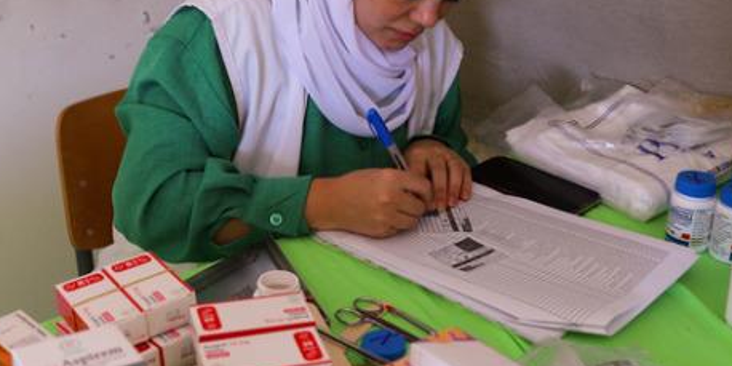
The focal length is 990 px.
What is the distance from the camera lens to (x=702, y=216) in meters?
1.37

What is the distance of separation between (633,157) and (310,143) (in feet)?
1.61

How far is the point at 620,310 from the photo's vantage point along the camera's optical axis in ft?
3.99

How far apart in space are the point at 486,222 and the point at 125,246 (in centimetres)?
67

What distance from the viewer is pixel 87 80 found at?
7.34 ft

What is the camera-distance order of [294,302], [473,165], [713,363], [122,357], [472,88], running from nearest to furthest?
[122,357] < [294,302] < [713,363] < [473,165] < [472,88]

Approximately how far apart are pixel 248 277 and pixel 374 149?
0.45m

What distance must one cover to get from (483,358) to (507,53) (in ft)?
3.82

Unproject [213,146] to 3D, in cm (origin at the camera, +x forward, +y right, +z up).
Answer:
(148, -23, 6)

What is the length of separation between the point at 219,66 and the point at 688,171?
2.22ft

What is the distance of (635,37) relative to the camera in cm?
181

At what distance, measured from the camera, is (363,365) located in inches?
43.2

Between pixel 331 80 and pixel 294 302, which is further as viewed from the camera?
pixel 331 80

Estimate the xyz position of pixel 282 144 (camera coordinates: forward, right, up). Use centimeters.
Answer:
(155, -13, 6)

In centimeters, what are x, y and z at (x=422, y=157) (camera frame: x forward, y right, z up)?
(158, 9, 4)

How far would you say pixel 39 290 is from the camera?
2.36 metres

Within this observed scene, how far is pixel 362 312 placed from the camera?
1197 mm

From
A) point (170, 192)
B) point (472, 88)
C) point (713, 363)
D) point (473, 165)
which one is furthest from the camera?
point (472, 88)

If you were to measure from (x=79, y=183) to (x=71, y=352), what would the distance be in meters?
0.99

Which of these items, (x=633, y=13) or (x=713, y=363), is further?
(x=633, y=13)

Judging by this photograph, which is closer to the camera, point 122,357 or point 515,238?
point 122,357

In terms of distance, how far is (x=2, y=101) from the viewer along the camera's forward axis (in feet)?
6.89

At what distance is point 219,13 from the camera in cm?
150
